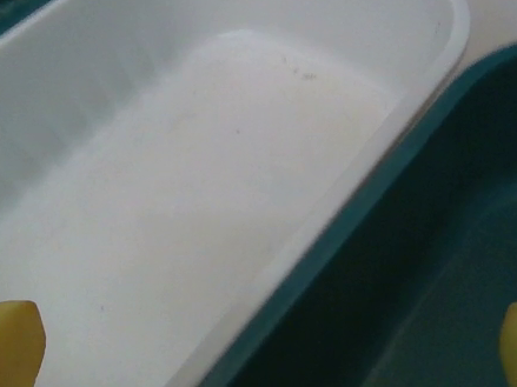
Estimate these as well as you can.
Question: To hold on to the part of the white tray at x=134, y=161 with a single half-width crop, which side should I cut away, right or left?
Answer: right

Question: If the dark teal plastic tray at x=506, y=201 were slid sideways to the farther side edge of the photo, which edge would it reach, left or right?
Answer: left

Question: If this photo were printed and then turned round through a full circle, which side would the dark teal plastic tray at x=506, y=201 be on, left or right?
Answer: right

